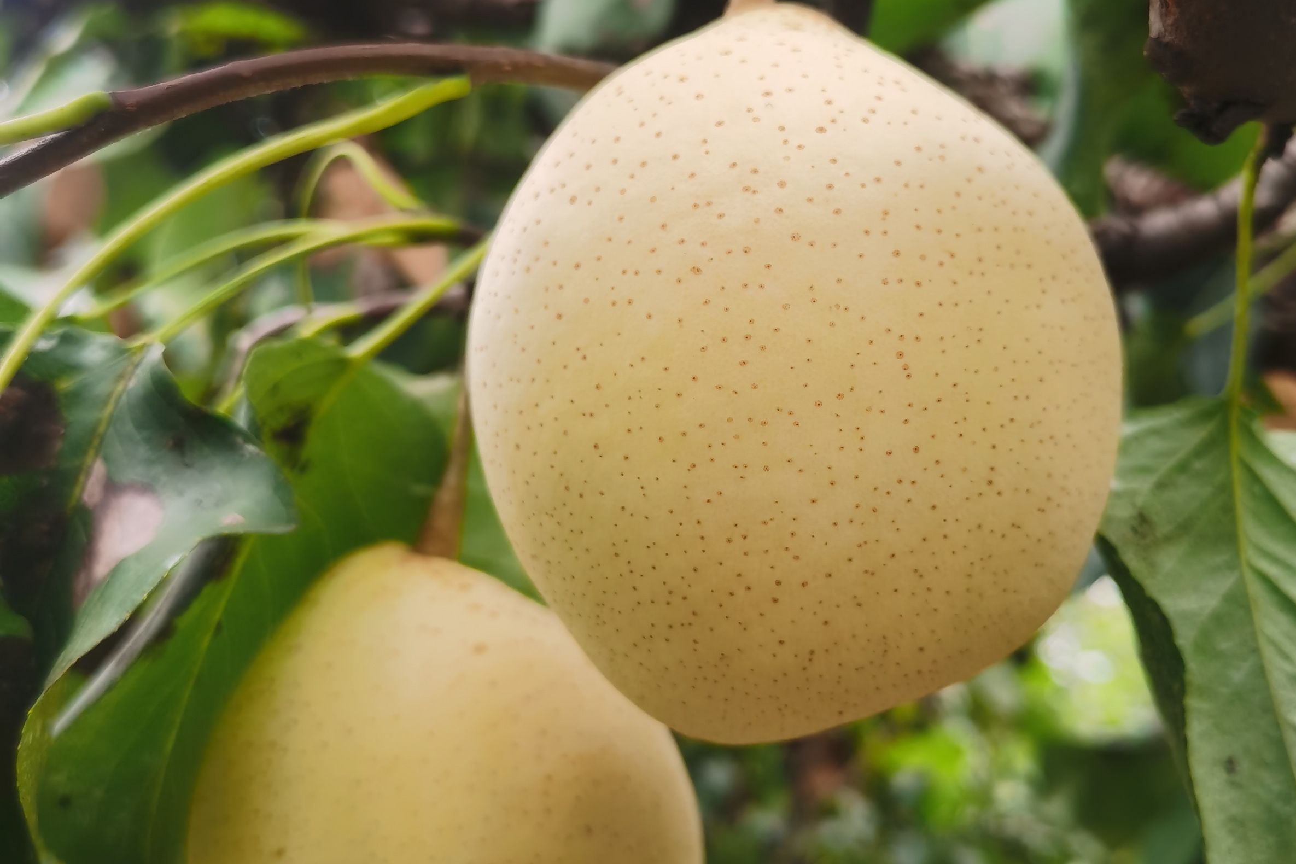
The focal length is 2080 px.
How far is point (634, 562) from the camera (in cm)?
26.4
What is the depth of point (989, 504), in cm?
26.5
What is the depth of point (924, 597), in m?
0.264
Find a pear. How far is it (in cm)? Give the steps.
Pixel: (793, 382)
Edge pixels: (739, 17), (840, 717)
Span in the image = sqrt((840 - 739)**2 + (717 - 17)**2) = 707 px
Physical span ~ 9.0 cm
Distance from the camera = focal length * physical span / span in the image = 2080 * 9.0 / 707 = 26.5 cm
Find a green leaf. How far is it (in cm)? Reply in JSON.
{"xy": [232, 618], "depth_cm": 31.3}
